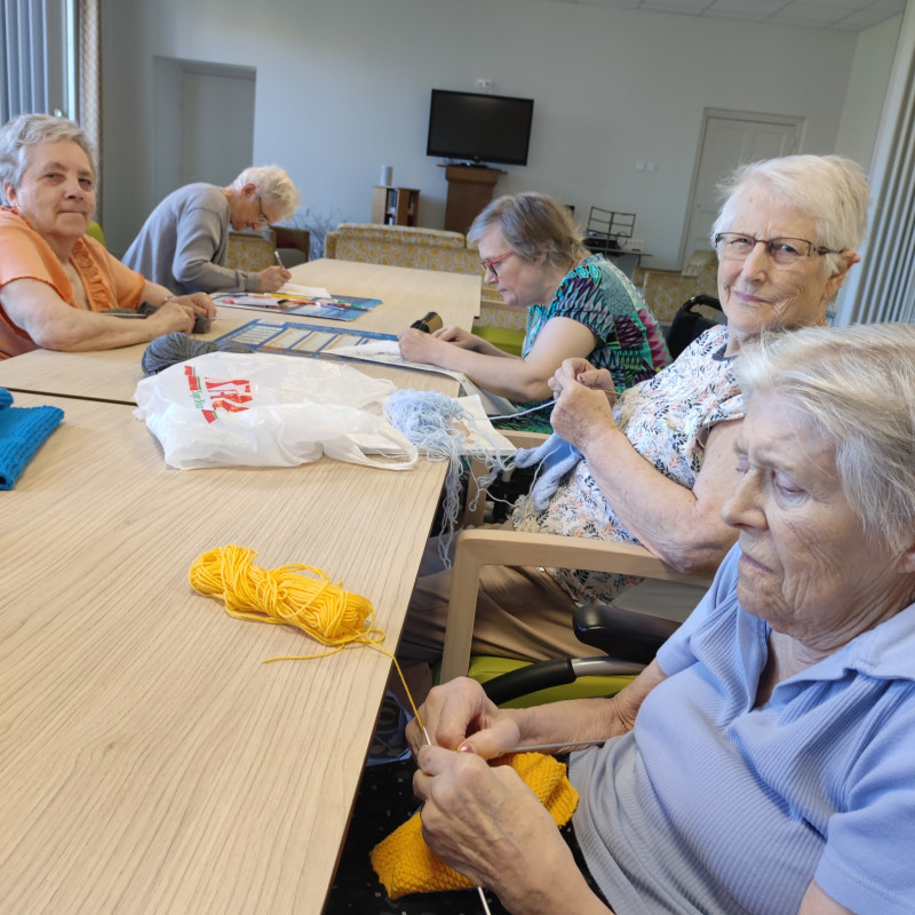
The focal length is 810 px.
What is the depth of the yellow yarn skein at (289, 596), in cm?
87.2
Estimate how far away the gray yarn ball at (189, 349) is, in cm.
178.2
